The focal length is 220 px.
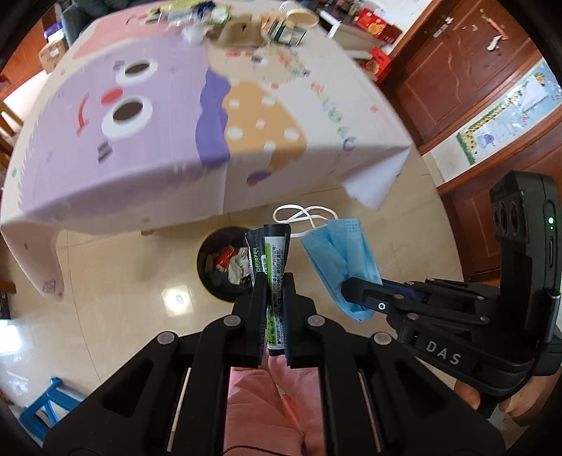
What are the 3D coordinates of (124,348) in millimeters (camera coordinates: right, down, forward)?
(-618, 512, 595)

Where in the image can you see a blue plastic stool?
(52, 407)

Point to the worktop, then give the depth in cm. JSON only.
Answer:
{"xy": [175, 122], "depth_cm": 19.8}

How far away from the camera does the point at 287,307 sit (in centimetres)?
8.6

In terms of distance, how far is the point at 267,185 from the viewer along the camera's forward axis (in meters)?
0.299

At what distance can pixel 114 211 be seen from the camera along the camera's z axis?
0.670ft

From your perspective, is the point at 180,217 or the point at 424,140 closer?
the point at 180,217

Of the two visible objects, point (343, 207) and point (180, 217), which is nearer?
point (180, 217)

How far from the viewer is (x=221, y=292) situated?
731 millimetres

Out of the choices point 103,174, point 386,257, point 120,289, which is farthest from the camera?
point 386,257

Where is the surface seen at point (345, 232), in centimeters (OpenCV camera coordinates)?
(5.2, 0.8, 16.2)

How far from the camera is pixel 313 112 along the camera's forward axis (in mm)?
257

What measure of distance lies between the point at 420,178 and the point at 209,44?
1717mm

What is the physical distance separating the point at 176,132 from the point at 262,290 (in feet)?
0.614

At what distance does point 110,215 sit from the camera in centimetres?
20.7

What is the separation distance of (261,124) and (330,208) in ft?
2.886

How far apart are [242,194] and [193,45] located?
0.904 ft

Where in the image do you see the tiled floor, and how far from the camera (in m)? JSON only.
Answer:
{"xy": [123, 315], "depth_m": 0.640}

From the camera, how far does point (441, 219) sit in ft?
4.516

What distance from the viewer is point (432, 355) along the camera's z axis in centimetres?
6.2

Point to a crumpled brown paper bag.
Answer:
[239,31]
